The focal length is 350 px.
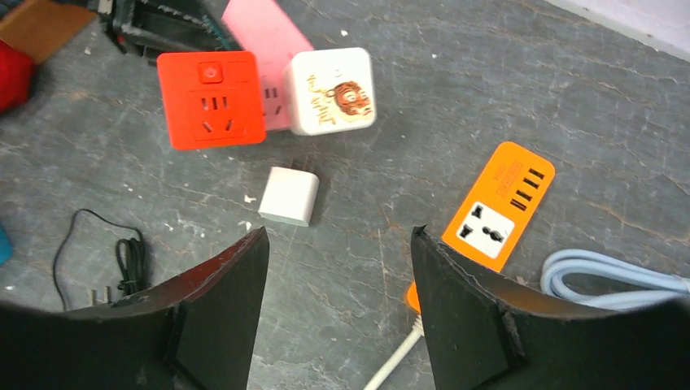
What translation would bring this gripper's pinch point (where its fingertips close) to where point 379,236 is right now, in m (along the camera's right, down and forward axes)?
(0.033, 0.018, 0.156)

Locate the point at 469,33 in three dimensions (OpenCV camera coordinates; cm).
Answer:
(13.1, -16.8, 36.1)

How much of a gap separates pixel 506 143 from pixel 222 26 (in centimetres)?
24.8

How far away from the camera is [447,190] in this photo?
31.3cm

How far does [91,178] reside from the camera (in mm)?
341

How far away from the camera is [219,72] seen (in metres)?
0.221

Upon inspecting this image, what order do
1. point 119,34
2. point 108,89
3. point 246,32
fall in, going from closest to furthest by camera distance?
point 119,34
point 246,32
point 108,89

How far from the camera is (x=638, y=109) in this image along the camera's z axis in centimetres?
32.4

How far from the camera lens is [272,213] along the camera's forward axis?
0.956 feet

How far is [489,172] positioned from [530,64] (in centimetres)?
14.4

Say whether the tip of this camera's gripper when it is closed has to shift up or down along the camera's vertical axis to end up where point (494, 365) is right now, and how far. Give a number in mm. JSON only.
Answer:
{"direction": "down", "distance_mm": 16}

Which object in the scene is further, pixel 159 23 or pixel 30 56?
pixel 30 56

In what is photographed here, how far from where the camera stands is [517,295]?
7.8 cm

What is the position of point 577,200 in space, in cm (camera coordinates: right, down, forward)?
(20.3, 0.4, 30.2)

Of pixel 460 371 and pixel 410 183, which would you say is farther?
pixel 410 183

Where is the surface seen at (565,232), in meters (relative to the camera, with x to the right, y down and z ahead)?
(0.188, 0.031, 0.295)

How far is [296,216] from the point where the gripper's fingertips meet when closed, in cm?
14.4

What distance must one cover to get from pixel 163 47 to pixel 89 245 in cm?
19.6

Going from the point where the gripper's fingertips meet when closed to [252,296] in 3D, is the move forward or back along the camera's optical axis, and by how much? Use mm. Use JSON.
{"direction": "back", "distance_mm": 28}

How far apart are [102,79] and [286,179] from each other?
0.828ft

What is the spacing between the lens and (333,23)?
377 mm

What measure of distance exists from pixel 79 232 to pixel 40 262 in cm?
4.1

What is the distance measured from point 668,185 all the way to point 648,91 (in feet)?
0.309

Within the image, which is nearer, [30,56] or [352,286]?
[352,286]

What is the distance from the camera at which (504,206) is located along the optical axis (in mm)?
273

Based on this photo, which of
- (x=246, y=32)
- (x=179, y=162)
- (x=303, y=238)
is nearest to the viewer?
(x=246, y=32)

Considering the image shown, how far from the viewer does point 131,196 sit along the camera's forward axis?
333 mm
